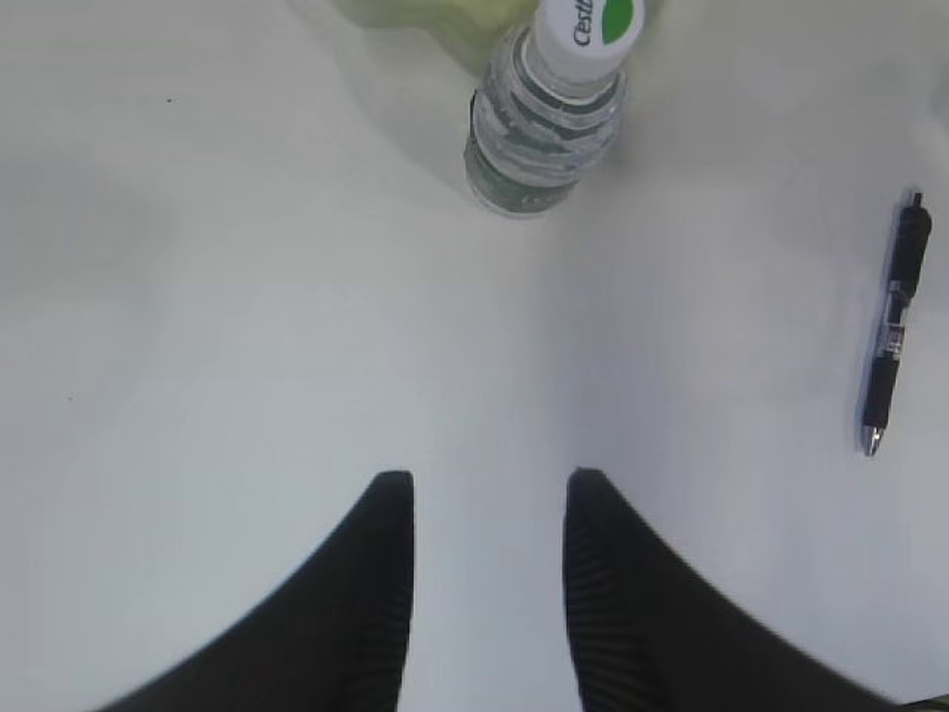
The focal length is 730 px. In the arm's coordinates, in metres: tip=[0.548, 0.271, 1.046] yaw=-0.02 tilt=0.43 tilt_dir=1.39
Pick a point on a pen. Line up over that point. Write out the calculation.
Pen: pixel (914, 229)
Spot straight below the gripper: (445, 424)
Error right in the image ≈ 0.256 m
Error up in the image ≈ 0.109 m
Image right, in the arm's axes = (cos(yaw), sin(yaw)) = (cos(-0.02), sin(-0.02)) = (1.000, -0.020)
Image up, in the arm's axes = (-sin(yaw), cos(yaw)) = (0.020, 1.000)
Move = error right · image right + error up · image up = 0.256 · (1.000, -0.020) + 0.109 · (0.020, 1.000) = (0.258, 0.104) m
New position = tip + move = (0.548, 0.271) + (0.258, 0.104) = (0.806, 0.375) m
Length of the move = √(0.258² + 0.104²) = 0.278 m
Lined up before moving (within 0.02 m)? 0.278 ≥ 0.02, so no
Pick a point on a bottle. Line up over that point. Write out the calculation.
Bottle: pixel (549, 100)
Spot straight below the gripper: (445, 424)
Error right in the image ≈ 0.032 m
Error up in the image ≈ 0.124 m
Image right, in the arm's axes = (cos(yaw), sin(yaw)) = (cos(-0.02), sin(-0.02)) = (1.000, -0.020)
Image up, in the arm's axes = (-sin(yaw), cos(yaw)) = (0.020, 1.000)
Move = error right · image right + error up · image up = 0.032 · (1.000, -0.020) + 0.124 · (0.020, 1.000) = (0.034, 0.123) m
New position = tip + move = (0.548, 0.271) + (0.034, 0.123) = (0.582, 0.394) m
Length of the move = √(0.034² + 0.123²) = 0.128 m
Lined up before moving (within 0.02 m)? 0.128 ≥ 0.02, so no
